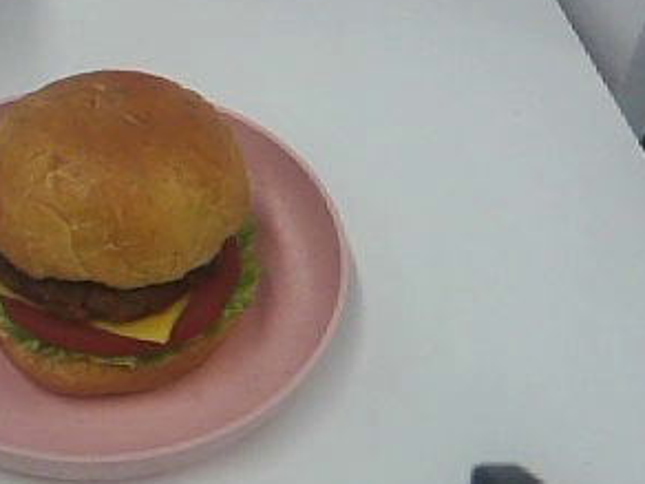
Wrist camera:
Depth estimate for the spot at pixel (328, 109), please. Tell me briefly.
The range from the camera to the spot at pixel (328, 109) is 56.5 centimetres.
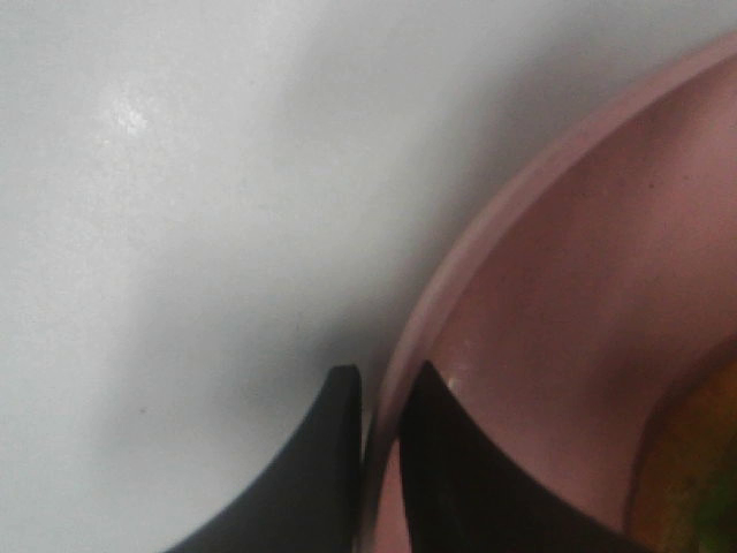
Depth estimate for the spot at pixel (696, 494), please. Tell me briefly.
The range from the camera to the spot at pixel (696, 494) is 12.7 centimetres.
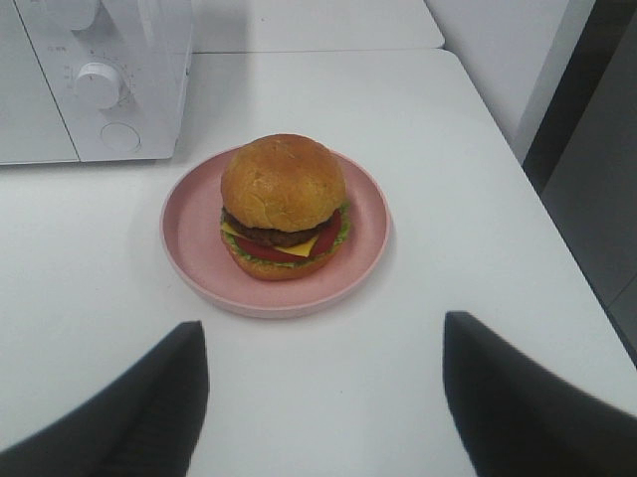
Depth estimate for the spot at pixel (222, 416), please. Tell me briefly.
The range from the camera to the spot at pixel (222, 416) is 35.3 centimetres.
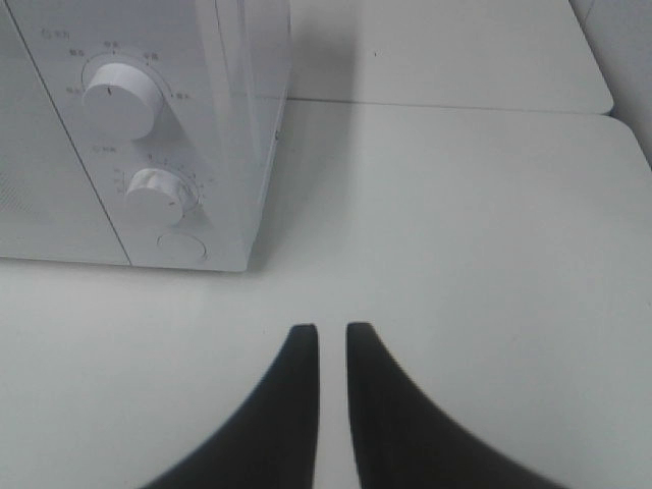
Depth estimate for the spot at pixel (19, 377), please. Tell me briefly.
The range from the camera to the spot at pixel (19, 377) is 36.6 centimetres.
